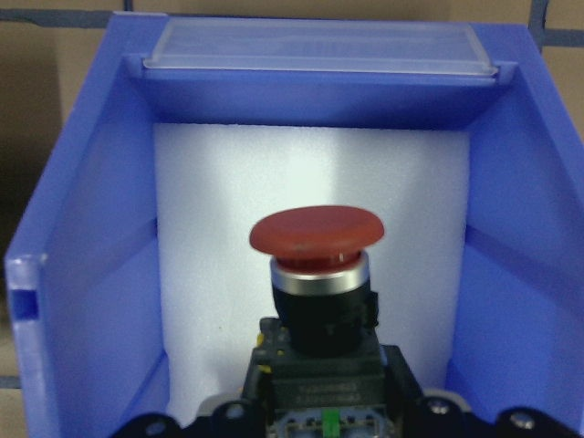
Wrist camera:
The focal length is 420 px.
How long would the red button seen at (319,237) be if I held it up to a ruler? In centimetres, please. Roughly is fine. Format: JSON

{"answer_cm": 4}

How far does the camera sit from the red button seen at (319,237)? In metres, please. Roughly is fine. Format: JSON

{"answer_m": 0.13}

